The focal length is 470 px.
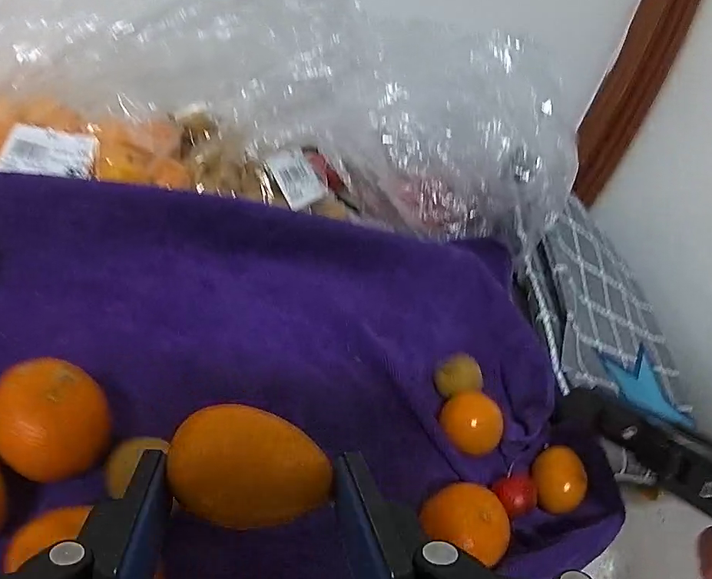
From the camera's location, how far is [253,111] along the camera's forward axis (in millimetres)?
304

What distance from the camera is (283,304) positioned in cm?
24.7

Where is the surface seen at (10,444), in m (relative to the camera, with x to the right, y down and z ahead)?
(-0.099, 0.044, 0.105)

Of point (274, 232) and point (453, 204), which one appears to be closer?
point (274, 232)

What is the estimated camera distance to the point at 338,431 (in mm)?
201

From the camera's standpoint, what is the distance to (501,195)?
35.8 cm

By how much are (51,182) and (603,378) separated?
1.308ft

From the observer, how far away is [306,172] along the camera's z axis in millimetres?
307

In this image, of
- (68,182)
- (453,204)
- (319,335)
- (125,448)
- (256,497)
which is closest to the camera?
(256,497)

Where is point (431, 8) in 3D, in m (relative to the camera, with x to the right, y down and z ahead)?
(0.087, -0.274, 0.402)

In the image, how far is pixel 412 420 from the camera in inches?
8.93

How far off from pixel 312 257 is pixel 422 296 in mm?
81

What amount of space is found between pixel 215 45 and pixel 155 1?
54mm

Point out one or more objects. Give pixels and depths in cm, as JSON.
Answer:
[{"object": "purple towel", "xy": [228, 301], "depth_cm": 23.0}, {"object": "oval orange fruit", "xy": [250, 464], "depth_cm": 10.2}]

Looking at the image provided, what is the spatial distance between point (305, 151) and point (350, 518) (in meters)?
0.262

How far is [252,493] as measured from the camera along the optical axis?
0.101 meters

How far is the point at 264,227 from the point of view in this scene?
0.253 meters

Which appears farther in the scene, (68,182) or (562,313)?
(562,313)
